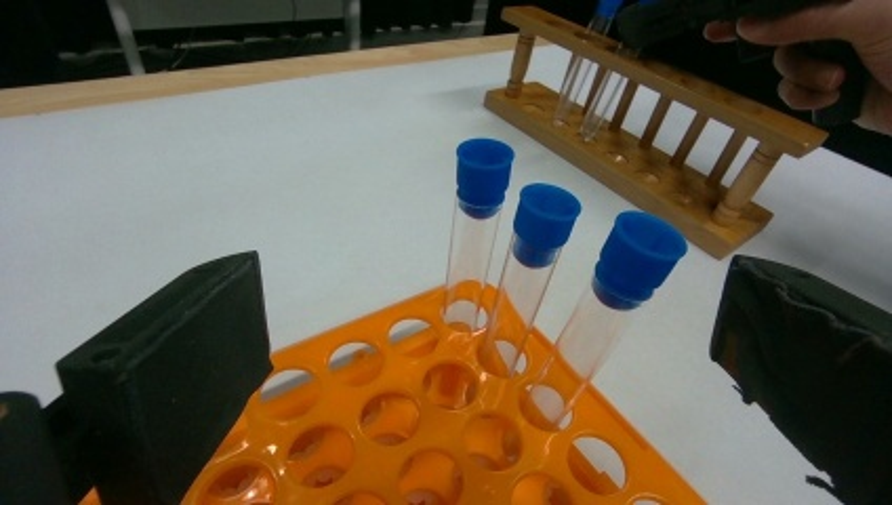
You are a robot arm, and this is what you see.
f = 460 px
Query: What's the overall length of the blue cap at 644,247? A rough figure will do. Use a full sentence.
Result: The real-world length of the blue cap at 644,247 comes to approximately 2 cm.
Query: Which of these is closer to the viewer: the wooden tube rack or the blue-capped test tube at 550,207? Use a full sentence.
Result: Comparing how far the wooden tube rack and the blue-capped test tube at 550,207 are from the camera, the nearer is the blue-capped test tube.
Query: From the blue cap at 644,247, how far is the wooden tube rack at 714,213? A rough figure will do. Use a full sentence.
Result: The real-world distance between the blue cap at 644,247 and the wooden tube rack at 714,213 is approximately 25 cm.
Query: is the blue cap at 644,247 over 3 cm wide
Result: Nope
